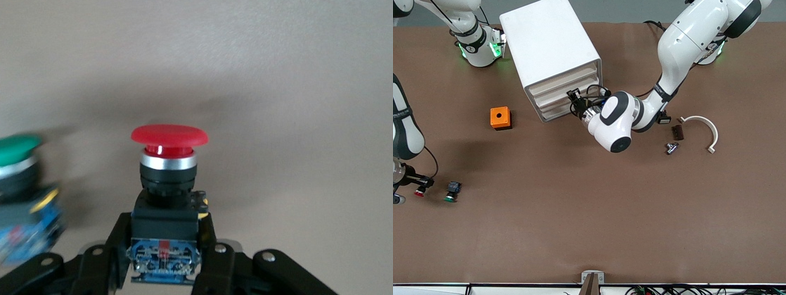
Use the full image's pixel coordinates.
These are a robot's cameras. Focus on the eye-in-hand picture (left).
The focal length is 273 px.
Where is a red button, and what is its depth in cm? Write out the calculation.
Pixel: (168, 136)
Edges: (136, 141), (207, 141)
Size in the image = 207 - 136 = 71 px
True size: about 3.8 cm
Depth = focal length * true size / size in the image = 273 * 3.8 / 71 = 14.6 cm
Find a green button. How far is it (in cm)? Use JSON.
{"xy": [5, 151], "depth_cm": 16.8}
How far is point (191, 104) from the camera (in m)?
0.18
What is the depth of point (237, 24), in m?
0.17
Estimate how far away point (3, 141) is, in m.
0.18
